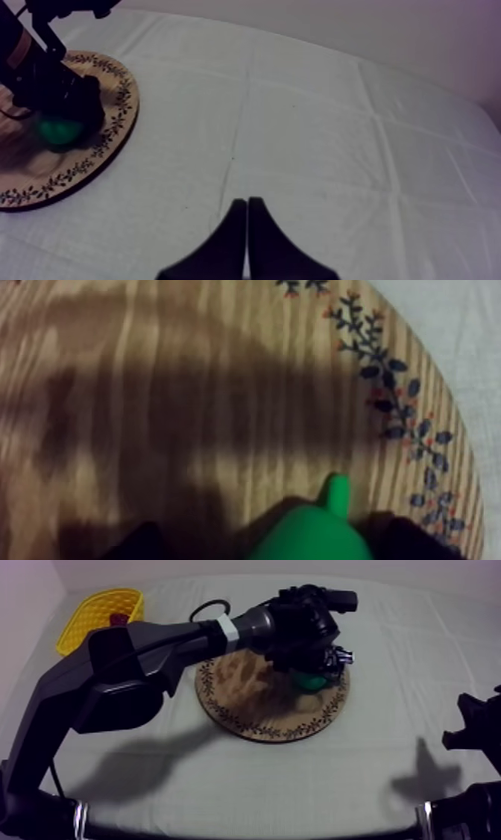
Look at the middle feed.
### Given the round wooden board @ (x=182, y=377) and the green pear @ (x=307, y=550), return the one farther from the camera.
round wooden board

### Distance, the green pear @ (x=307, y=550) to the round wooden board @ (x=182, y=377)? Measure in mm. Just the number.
85

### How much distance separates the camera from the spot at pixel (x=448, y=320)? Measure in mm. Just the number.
165

